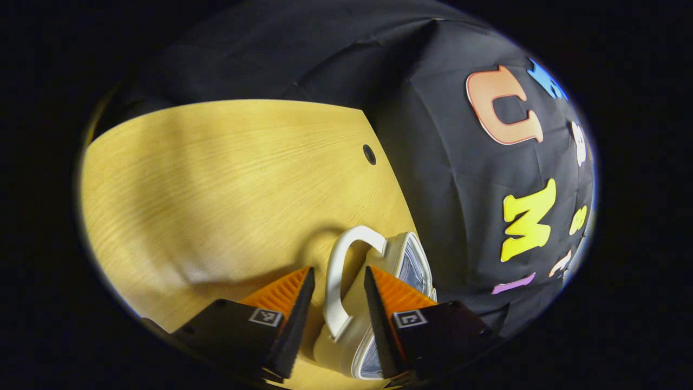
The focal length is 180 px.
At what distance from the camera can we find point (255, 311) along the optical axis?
0.201 feet

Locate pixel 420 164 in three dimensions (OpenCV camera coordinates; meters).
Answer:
(0.221, -0.115, 0.466)

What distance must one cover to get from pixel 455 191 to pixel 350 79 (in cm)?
49.5

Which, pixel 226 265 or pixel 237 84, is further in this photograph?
pixel 237 84

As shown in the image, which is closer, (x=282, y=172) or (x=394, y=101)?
(x=282, y=172)

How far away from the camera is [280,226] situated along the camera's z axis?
14.9cm

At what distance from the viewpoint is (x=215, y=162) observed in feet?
0.36

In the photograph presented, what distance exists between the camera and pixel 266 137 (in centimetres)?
16.1

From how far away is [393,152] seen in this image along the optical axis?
0.48 meters

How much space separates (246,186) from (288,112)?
139mm

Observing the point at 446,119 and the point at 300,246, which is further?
the point at 446,119

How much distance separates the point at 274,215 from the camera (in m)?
0.15

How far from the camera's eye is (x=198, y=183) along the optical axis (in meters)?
0.10

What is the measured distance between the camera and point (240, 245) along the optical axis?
11.2 centimetres

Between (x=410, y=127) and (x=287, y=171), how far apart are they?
0.40m

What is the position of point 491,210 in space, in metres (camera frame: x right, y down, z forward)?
(0.487, 0.046, 0.424)

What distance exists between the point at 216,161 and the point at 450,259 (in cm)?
77.1
